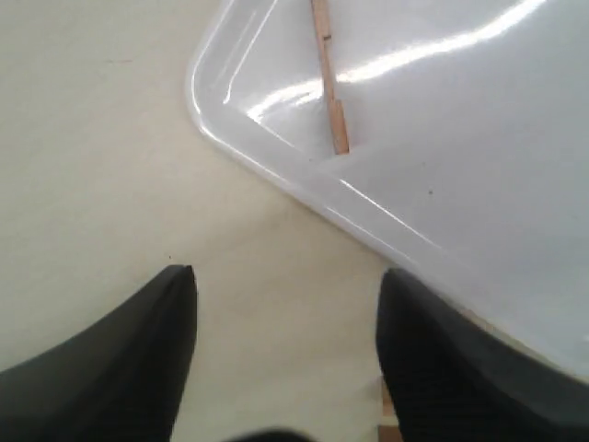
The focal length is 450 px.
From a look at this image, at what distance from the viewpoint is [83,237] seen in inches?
9.77

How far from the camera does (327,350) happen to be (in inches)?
9.54

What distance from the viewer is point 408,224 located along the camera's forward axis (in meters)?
0.218

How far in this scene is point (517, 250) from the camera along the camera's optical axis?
21.4cm

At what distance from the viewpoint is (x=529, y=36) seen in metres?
0.192

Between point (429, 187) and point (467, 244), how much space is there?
3.3 centimetres

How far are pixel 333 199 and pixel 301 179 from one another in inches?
0.73

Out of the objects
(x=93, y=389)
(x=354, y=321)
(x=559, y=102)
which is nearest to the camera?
(x=93, y=389)

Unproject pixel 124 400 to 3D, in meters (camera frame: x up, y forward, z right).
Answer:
(-0.031, 0.072, -0.026)

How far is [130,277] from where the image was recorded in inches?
9.82

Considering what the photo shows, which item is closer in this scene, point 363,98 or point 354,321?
point 363,98

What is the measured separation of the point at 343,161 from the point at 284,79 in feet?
0.155

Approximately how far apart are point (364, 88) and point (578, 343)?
0.158 meters

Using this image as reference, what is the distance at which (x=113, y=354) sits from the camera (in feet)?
0.241

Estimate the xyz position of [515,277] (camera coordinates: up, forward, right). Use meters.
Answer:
(-0.037, 0.217, 0.106)

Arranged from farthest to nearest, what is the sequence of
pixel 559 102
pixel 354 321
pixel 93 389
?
1. pixel 354 321
2. pixel 559 102
3. pixel 93 389

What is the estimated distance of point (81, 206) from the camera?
244mm

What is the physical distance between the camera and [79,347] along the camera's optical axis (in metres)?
0.075

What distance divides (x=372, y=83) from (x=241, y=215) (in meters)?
0.091

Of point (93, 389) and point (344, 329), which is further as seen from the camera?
point (344, 329)

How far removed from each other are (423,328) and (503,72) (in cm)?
15.0

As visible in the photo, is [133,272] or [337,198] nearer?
[337,198]

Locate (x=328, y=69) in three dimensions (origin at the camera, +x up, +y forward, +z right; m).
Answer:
(0.059, 0.206, 0.016)
